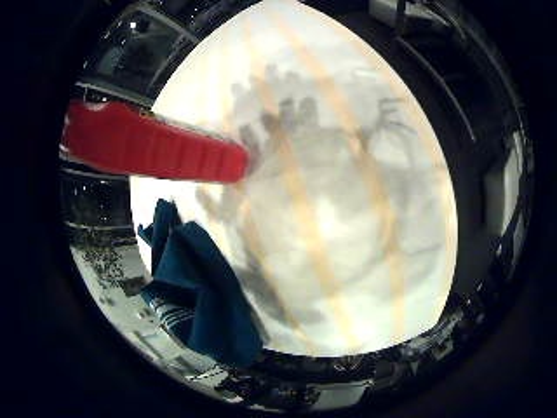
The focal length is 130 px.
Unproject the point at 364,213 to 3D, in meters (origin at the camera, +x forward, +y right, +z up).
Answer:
(0.099, 0.057, -0.033)

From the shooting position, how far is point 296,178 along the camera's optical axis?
0.120 metres

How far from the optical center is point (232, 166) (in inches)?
4.28

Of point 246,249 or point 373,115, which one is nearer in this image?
point 373,115

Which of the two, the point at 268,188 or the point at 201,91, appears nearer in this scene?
the point at 268,188

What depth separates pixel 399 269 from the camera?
3.18 inches

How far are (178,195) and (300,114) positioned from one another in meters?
0.256

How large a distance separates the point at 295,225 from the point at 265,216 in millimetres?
32

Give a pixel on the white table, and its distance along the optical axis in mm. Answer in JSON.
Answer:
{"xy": [366, 262], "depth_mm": 93}

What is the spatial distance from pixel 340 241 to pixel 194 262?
6.49 inches

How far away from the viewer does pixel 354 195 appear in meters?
0.103

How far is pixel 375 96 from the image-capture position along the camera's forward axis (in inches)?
4.04

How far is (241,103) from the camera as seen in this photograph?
0.154 m

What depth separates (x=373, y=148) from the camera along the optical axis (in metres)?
0.101

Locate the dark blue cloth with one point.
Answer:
(195, 279)

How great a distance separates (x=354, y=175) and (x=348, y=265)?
82mm

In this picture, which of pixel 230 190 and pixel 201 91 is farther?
pixel 201 91

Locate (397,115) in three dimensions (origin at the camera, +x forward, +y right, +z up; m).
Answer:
(0.095, 0.094, 0.053)

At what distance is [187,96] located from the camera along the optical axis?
22.6cm
